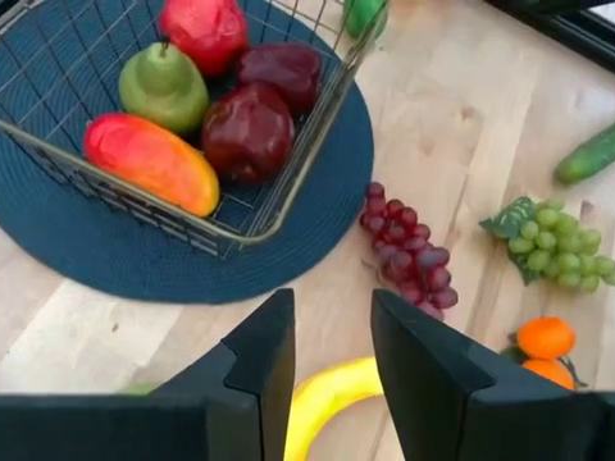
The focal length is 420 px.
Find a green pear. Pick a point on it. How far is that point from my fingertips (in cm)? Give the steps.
Where the fingertips would meet: pixel (335, 306), depth ~ 11.0 cm
Green pear: pixel (163, 91), depth ~ 33.2 cm
Ahead = object depth - fingertip depth = 33.2 - 11.0 = 22.2 cm
Right of the fingertips ~ -11.7 cm
Down from the fingertips ~ -13.4 cm
Straight-line distance = sqrt(ahead**2 + right**2 + down**2) = sqrt(22.2**2 + (-11.7)**2 + (-13.4)**2) = 28.4 cm
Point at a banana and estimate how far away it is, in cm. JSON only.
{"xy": [349, 383], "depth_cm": 31.4}
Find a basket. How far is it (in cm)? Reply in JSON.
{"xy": [64, 68], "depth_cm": 39.7}
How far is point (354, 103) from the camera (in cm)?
46.1
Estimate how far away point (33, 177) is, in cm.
35.2
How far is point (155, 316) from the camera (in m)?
0.333
